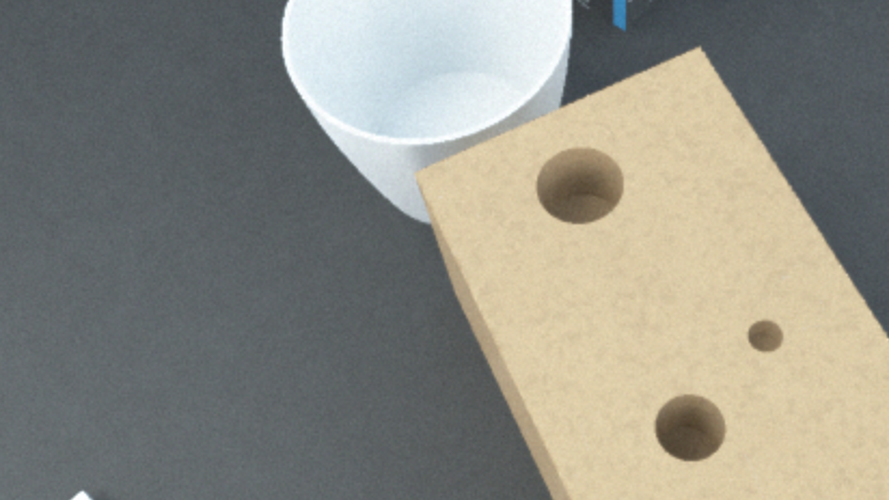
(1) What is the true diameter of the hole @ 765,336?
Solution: around 0.8 cm
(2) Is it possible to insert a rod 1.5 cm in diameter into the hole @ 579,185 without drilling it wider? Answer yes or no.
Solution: yes
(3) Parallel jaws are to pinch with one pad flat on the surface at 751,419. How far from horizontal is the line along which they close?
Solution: around 90°
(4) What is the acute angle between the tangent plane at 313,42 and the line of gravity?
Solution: around 7°
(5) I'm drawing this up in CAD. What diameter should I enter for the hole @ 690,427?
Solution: around 1.7 cm
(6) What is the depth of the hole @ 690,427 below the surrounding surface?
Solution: around 2.6 cm
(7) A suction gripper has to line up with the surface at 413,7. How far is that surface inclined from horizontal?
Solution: around 80°
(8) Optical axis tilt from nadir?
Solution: around 28°
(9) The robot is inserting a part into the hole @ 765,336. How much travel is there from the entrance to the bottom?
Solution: around 0.8 cm
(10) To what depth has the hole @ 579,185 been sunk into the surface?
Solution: around 2.5 cm
